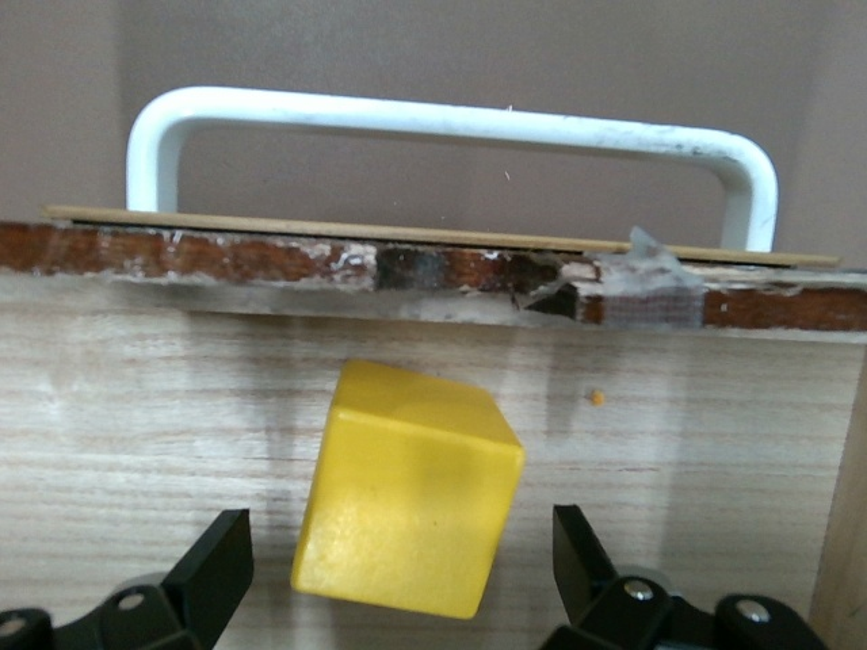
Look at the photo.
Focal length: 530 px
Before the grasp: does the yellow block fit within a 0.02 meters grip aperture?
no
